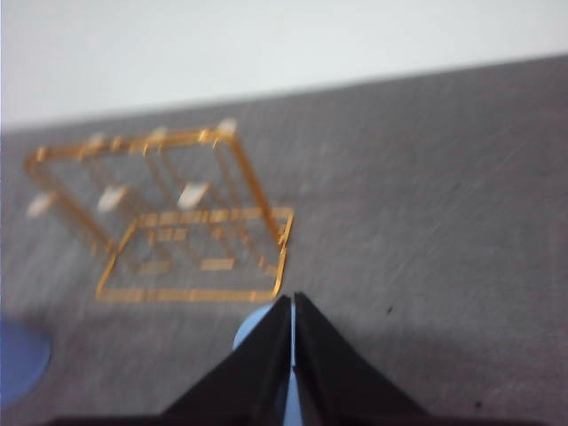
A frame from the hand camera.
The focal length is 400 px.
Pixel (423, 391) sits 321 millimeters from the camera.
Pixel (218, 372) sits 79 millimeters from the camera.
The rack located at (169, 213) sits 559 millimeters from the camera.
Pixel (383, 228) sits 448 millimeters from the camera.
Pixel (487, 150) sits 492 millimeters from the camera.
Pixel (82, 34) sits 734 millimeters from the camera.
